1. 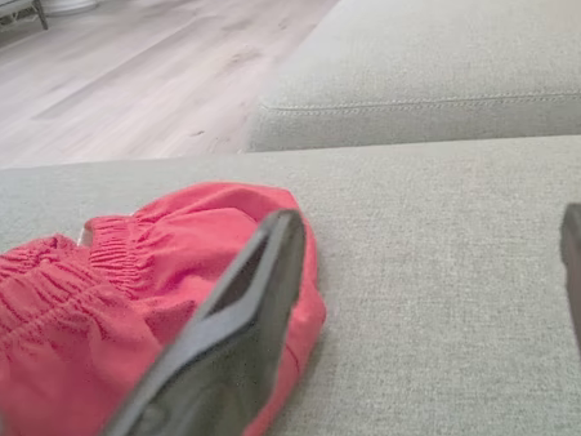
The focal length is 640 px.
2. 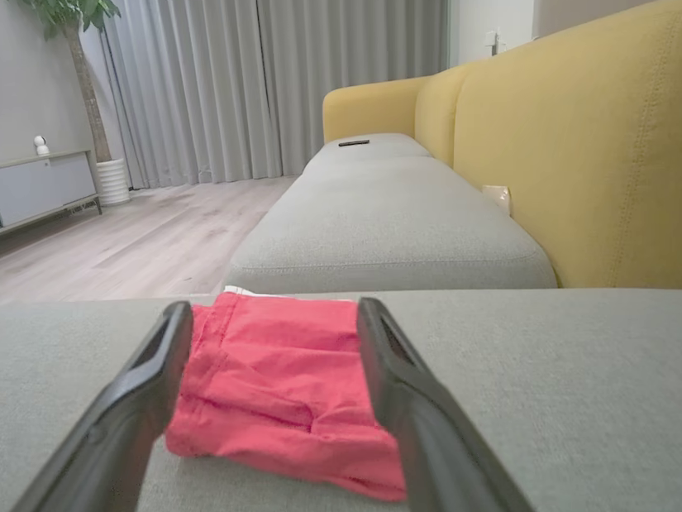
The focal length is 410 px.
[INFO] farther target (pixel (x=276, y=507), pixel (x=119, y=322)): Pixel (x=119, y=322)
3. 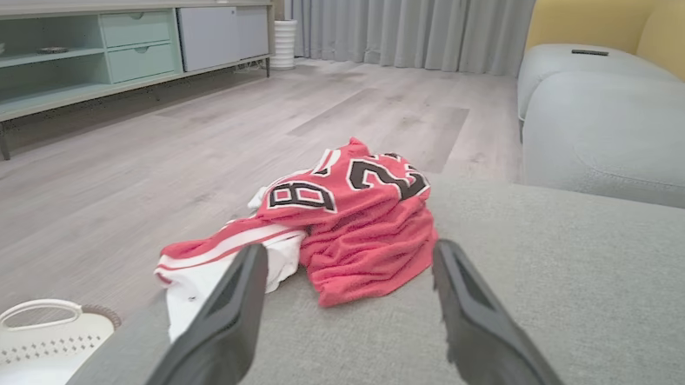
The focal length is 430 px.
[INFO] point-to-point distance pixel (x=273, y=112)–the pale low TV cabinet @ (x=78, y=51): 0.90 metres
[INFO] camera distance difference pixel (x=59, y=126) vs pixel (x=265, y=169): 0.38 metres
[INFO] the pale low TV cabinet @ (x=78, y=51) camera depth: 1.79 metres
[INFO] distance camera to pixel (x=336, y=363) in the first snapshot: 0.26 metres
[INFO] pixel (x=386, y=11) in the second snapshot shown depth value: 3.46 metres
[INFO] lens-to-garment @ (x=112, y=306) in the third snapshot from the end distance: 0.23 metres
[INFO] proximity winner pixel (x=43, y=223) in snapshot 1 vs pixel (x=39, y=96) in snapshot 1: Pixel (x=43, y=223) in snapshot 1
